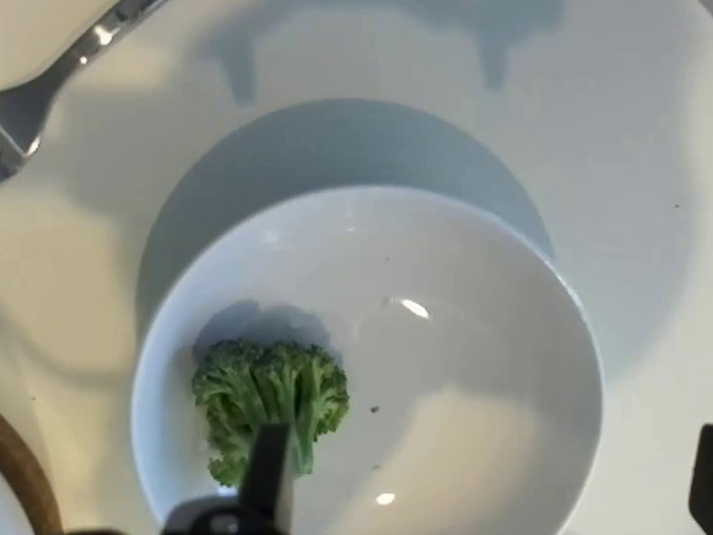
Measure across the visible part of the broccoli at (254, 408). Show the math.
True size ~ 6.0 cm
Edge pixels: (205, 417), (347, 394)
Size in the image = sqrt((347 - 205)**2 + (417 - 394)**2) = 144 px
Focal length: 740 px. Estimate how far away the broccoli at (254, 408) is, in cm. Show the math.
Depth = focal length * true size / size in the image = 740 * 6.0 / 144 = 30.8 cm
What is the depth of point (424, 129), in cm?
30.2
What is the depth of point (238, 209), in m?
0.302
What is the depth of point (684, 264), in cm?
33.3
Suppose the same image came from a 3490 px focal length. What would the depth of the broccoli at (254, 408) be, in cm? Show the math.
Depth = focal length * true size / size in the image = 3490 * 6.0 / 144 = 145.4 cm
